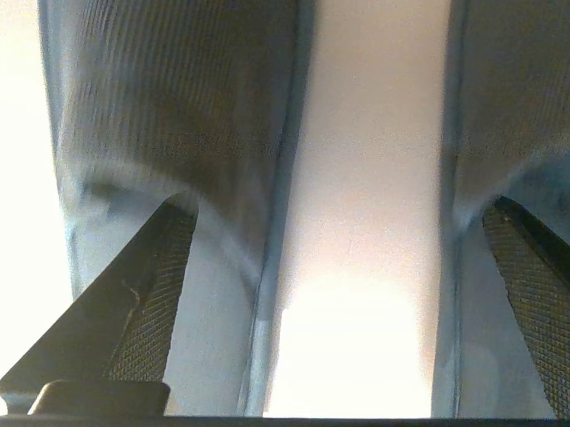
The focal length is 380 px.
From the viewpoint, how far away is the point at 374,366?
15.3cm

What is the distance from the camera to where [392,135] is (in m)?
0.145

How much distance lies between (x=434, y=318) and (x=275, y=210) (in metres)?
0.077

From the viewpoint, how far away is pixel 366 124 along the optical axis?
146mm

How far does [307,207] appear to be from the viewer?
0.153 metres

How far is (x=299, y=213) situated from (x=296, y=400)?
0.079 metres

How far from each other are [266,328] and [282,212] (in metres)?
0.049

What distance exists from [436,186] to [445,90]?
0.036 metres

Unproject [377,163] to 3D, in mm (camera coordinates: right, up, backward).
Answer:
(36, 19, -147)

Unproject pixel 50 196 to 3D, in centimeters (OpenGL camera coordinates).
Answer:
(-10.1, 0.8, -17.2)

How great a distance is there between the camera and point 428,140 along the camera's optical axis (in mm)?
142

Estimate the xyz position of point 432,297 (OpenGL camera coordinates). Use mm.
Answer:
(58, -33, -147)

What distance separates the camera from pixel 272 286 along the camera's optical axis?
0.517ft

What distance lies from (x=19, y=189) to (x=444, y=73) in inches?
7.19

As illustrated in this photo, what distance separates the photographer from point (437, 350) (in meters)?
0.149

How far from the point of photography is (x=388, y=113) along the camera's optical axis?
0.473ft

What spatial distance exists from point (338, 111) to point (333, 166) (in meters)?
0.021

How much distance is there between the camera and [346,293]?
0.153 metres
